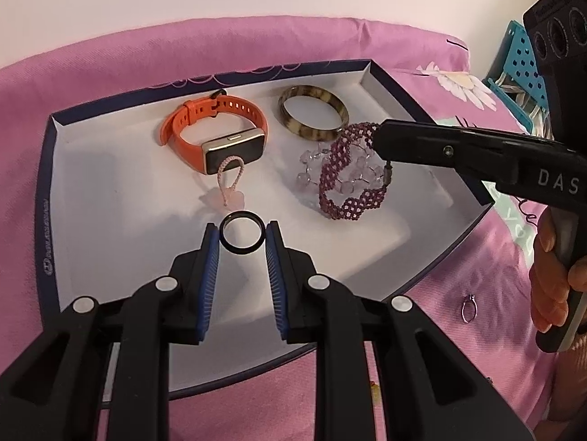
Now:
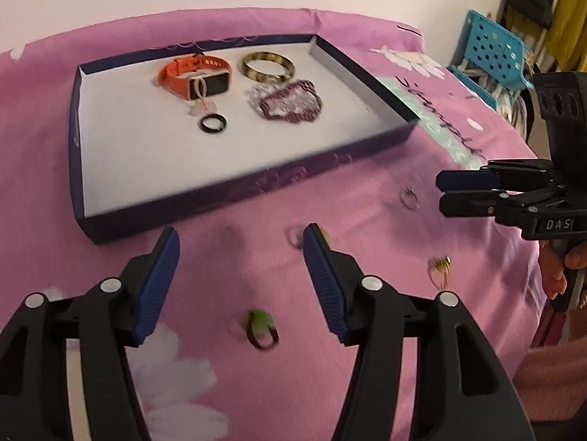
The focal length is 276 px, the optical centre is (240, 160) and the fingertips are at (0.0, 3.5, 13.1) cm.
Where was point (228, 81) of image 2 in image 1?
[262, 145]
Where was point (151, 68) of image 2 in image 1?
[152, 114]
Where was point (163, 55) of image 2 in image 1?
[169, 94]
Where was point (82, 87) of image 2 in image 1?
[58, 148]
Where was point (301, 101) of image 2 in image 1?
[361, 177]
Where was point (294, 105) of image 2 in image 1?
[351, 184]
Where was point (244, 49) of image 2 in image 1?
[281, 82]
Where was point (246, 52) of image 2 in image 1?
[283, 86]
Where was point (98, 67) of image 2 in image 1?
[80, 114]
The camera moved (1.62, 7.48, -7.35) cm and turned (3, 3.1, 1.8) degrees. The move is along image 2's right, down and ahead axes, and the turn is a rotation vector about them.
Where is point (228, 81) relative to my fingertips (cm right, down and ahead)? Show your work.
Same point in image 1: (262, 145)
Lens distortion: small
Without the rotation = (262, 145) rotated by (-3, -3.1, -1.8) degrees = (247, 159)
Parallax in y = 159 - 81 = 78 px
Pixels from centre = 159 - 160 = -1 px
Depth = (focal length * move down - pixels from centre * move ahead) / parallax = (276 * 7.48 - (-1) * (-7.35)) / 78 = (2064.48 - 7.35) / 78 = 2057.13 / 78 = 26.4 cm
Right of the camera ~ -1.2 cm
Down from the camera ~ -7.7 cm
Offset = (right, down, depth) - fingertips = (-1.2, -7.7, 26.4) - (0.0, 3.5, 13.1) = (-1.2, -11.2, 13.3) cm
Is that point where the fingertips would close? no
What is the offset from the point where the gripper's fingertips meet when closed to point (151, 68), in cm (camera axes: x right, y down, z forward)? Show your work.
Same point in image 1: (152, 114)
Lens distortion: too large to triangulate
Depth by eye ~ 26.9 cm
Right of the camera ~ -9.4 cm
Down from the camera ~ -9.7 cm
Offset = (right, down, depth) - fingertips = (-9.4, -9.7, 26.9) - (0.0, 3.5, 13.1) = (-9.4, -13.2, 13.8) cm
Is that point where the fingertips would close? no
